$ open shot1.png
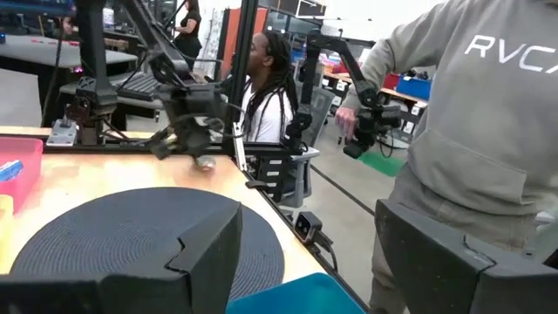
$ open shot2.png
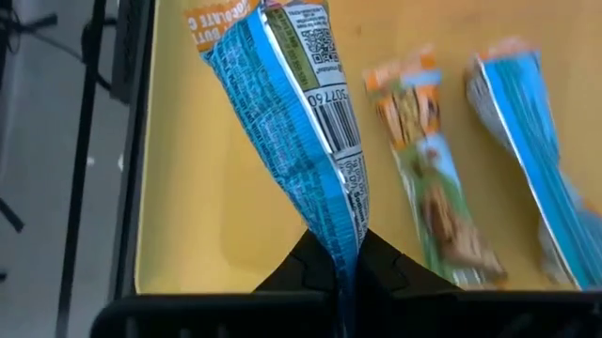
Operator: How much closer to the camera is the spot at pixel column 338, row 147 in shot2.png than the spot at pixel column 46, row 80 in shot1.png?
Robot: 84.4 cm
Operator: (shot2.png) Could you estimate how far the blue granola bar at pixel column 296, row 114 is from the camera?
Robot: 7.2 cm
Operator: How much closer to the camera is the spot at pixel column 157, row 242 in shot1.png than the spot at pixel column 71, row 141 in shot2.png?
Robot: 85.2 cm
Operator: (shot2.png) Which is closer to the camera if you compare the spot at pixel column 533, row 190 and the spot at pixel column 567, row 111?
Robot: The spot at pixel column 533, row 190
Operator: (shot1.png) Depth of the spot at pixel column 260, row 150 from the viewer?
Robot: 93.1 cm
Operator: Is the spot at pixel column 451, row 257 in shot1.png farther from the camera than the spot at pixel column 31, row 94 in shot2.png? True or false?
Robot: False
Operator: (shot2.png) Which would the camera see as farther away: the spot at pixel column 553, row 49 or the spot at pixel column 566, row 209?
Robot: The spot at pixel column 553, row 49
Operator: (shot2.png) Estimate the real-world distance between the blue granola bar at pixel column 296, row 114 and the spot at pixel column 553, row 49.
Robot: 17.0 cm
